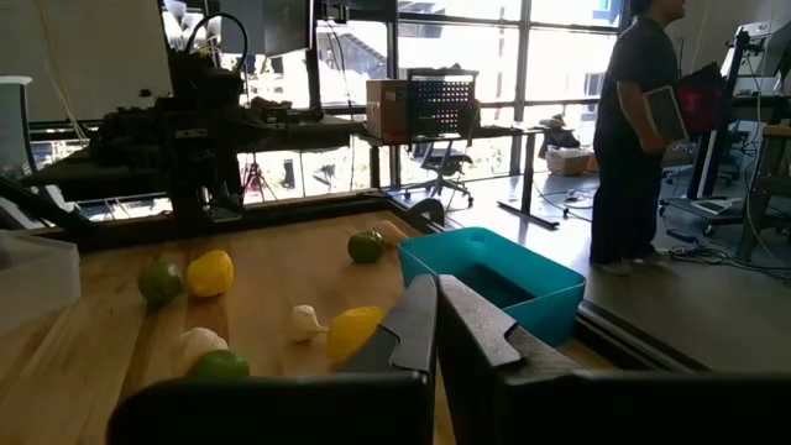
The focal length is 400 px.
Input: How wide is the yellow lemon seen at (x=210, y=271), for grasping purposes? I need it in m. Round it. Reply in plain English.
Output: Side to side, the width of the yellow lemon seen at (x=210, y=271) is about 0.05 m.
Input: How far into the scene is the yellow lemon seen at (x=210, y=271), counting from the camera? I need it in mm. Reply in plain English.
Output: Relative to the camera, the yellow lemon seen at (x=210, y=271) sits at a depth of 480 mm.
